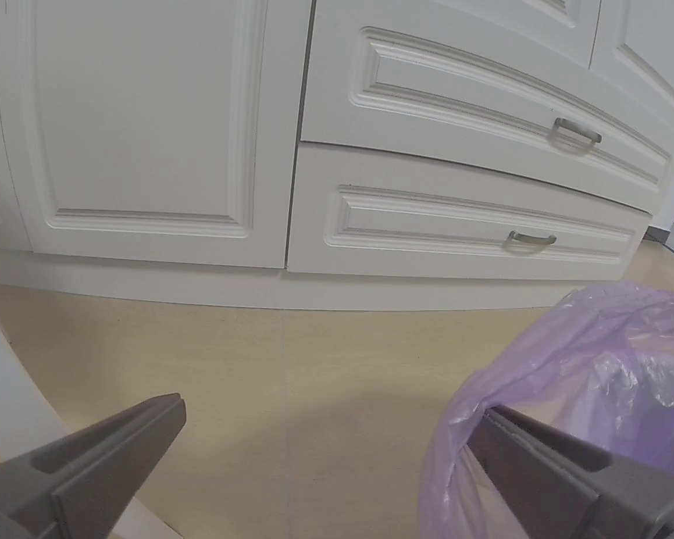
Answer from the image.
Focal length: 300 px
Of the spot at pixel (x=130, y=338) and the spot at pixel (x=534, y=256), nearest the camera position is the spot at pixel (x=130, y=338).
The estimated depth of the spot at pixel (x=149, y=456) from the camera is 7 cm.
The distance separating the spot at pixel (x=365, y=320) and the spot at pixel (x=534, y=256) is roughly 33 cm.
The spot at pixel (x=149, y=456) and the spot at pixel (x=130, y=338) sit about 38 cm from each other.
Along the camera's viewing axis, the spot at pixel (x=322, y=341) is 43 cm out.
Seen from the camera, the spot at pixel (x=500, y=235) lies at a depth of 45 cm.
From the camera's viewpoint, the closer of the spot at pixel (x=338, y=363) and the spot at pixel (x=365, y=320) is the spot at pixel (x=338, y=363).
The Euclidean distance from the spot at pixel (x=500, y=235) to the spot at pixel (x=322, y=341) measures 32 cm.
